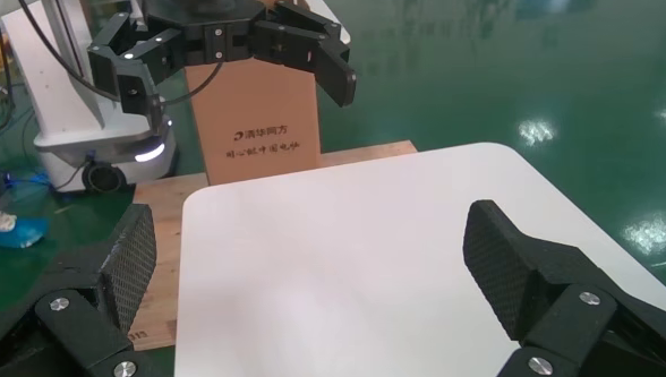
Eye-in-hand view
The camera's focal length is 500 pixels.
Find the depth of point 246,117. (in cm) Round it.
151 cm.
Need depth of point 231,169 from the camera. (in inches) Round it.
63 in.
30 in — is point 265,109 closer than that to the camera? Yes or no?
No.
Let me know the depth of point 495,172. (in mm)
848 mm.
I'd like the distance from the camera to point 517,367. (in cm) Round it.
8 cm.
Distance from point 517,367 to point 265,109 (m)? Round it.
1.47 m.
